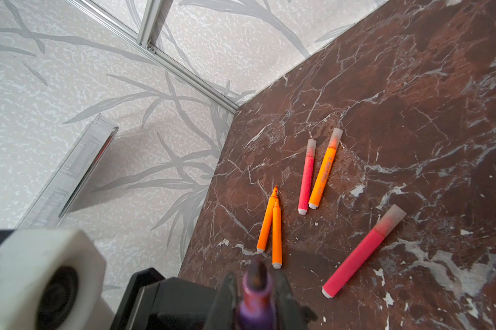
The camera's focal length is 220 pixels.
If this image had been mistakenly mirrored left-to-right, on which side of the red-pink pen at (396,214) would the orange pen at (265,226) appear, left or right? right
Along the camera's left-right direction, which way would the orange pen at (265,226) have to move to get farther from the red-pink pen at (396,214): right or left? left
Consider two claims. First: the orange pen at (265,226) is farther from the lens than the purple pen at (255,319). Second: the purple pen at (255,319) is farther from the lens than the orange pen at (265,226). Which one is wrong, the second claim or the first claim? the second claim
